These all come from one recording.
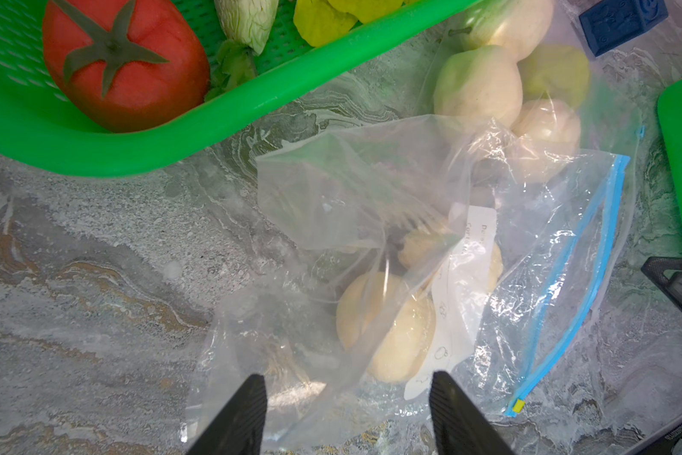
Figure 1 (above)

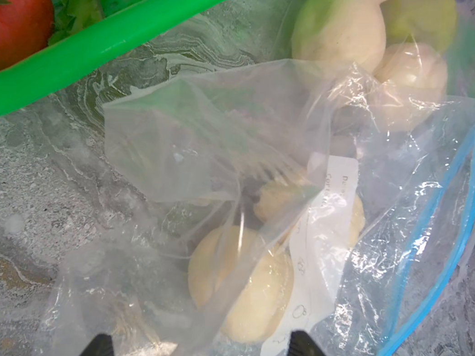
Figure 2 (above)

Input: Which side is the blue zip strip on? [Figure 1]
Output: right
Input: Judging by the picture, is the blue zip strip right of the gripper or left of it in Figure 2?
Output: right
